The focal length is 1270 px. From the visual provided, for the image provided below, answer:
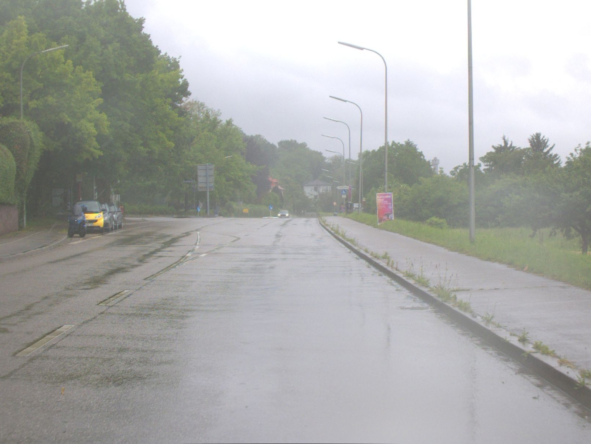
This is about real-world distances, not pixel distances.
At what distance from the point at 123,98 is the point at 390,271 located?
160ft

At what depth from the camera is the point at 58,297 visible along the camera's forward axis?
1942cm

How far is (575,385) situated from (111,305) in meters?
8.97

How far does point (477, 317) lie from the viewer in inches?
607

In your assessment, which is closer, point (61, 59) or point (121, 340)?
point (121, 340)

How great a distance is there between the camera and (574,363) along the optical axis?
1096cm

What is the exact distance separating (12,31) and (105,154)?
8365 millimetres

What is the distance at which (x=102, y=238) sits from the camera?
5741 centimetres

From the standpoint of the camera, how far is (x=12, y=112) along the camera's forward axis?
218 ft

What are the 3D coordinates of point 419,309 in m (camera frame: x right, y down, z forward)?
(1.77, 1.23, 18.09)

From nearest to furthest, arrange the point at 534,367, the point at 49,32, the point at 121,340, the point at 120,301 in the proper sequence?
the point at 534,367, the point at 121,340, the point at 120,301, the point at 49,32

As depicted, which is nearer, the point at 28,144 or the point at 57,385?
the point at 57,385

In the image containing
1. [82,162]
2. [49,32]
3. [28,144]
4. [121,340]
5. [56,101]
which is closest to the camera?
[121,340]

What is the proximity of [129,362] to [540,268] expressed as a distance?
13262 millimetres

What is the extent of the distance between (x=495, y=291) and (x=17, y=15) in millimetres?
56212

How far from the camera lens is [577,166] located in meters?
74.1

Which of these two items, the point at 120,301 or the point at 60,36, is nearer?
the point at 120,301

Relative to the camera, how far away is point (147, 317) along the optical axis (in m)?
16.1

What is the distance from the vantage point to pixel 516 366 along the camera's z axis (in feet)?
38.4

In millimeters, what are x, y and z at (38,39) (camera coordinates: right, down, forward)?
(-12497, -8791, 61266)

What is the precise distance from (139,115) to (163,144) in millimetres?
3965

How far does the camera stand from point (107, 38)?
71101 mm

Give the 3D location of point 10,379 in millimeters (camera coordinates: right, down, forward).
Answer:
(-2386, 1308, 10557)
